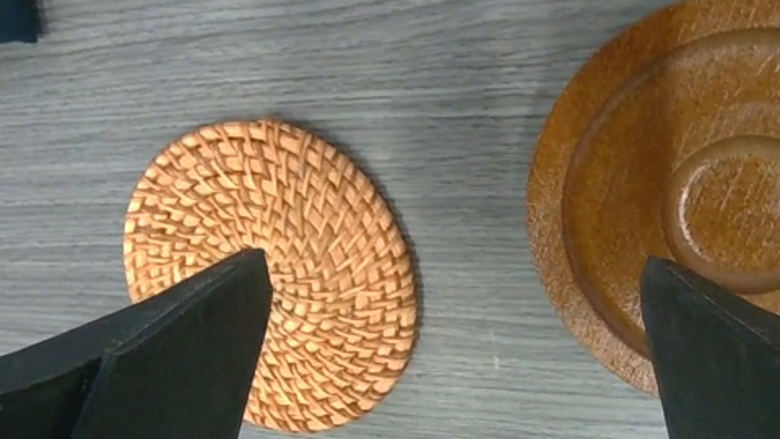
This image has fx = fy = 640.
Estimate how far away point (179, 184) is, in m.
0.203
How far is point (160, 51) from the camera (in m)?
0.200
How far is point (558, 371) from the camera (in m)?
0.188
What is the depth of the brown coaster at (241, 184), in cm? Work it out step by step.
Physical size ≈ 10.3 cm
Edges: (165, 150), (391, 386)
Apparent size = √((391 - 165)² + (386 - 150)²) = 327 px
Distance = focal length × physical size / apparent size = 640 × 10.3 / 327 = 20.2 cm
